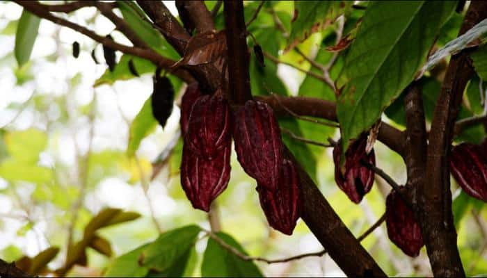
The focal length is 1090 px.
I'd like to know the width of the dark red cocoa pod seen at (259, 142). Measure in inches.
2.8 inches
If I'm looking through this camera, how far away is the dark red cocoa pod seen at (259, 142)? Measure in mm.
1643 millimetres
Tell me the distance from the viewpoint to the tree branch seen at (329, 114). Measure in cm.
196.1 centimetres
